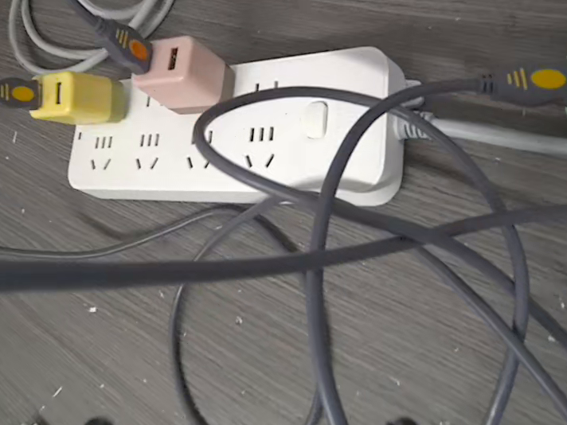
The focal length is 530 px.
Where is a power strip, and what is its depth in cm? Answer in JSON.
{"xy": [134, 158], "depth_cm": 34.5}
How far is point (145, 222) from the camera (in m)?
0.366
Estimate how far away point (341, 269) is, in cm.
28.6
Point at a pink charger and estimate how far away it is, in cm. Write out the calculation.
Location: (182, 82)
Endpoints: (152, 55), (222, 99)
Size in pixels = √((222 - 152)² + (99 - 55)²) = 83 px
Real size ≈ 4.3 cm
Distance = focal length · real size / size in pixels = 530 · 4.3 / 83 = 27.5 cm
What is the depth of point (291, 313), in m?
0.294
